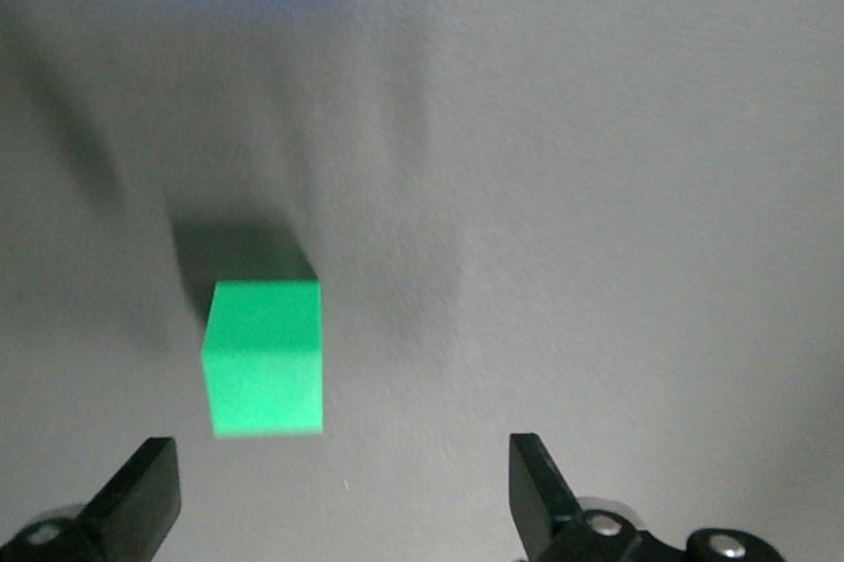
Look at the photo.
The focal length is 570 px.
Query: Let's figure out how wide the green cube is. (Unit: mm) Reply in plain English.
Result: 34 mm
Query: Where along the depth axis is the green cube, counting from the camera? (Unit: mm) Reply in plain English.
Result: That's 166 mm.
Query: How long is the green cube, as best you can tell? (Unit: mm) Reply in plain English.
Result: My estimate is 49 mm.
